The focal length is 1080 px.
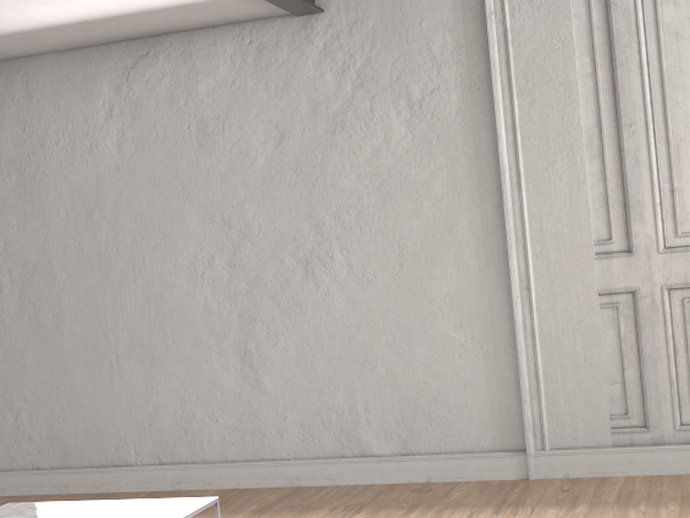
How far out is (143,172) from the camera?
5.98 m

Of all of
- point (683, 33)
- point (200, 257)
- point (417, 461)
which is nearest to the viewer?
point (683, 33)

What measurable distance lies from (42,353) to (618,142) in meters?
3.39

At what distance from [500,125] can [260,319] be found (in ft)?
5.35

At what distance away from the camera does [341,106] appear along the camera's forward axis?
18.4ft

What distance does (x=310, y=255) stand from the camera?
568cm

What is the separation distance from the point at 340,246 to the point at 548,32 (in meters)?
1.51

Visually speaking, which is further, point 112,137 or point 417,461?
point 112,137

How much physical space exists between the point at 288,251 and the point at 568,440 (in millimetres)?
1733

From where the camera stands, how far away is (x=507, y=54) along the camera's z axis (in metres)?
5.30

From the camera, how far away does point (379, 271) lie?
5.56 metres

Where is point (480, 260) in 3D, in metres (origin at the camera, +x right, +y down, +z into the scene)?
(0.68, 0.01, 5.39)

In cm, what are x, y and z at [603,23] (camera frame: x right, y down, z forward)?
(126, -114, 519)

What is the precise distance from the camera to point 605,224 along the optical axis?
5.22 metres

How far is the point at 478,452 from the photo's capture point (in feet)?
17.8

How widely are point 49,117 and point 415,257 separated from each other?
2256mm

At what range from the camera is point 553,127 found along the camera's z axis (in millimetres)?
5250

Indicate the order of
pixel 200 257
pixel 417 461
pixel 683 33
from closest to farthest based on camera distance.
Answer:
pixel 683 33, pixel 417 461, pixel 200 257

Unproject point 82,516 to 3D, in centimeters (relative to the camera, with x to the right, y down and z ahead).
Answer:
(-88, 87, 371)

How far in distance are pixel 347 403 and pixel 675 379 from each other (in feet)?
5.46

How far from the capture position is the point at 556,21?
5228 mm

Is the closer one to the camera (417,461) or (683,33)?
(683,33)

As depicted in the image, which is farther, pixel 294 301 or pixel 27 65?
pixel 27 65
